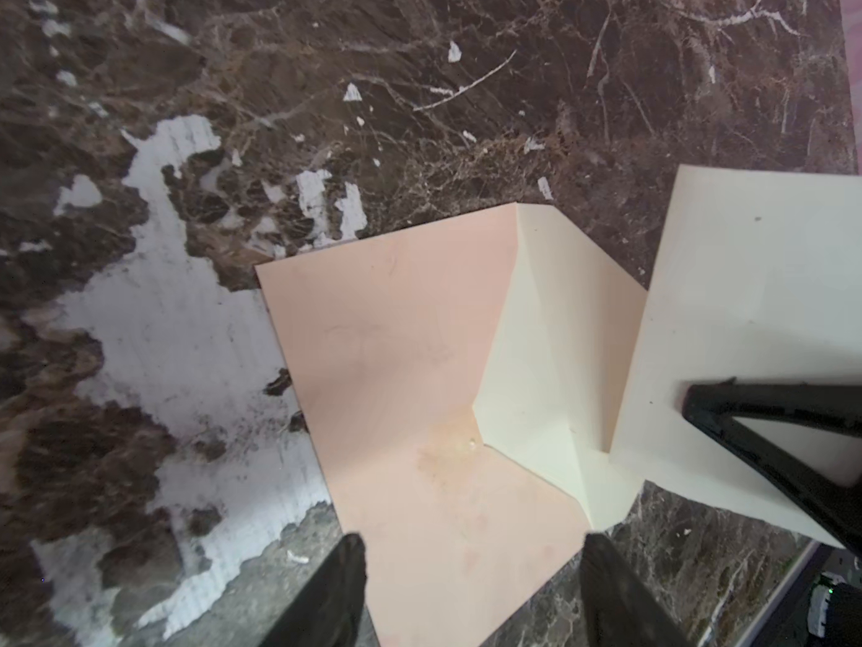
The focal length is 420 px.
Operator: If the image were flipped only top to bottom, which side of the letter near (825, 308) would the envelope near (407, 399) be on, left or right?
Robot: left
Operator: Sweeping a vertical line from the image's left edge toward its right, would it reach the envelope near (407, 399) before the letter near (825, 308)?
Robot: yes
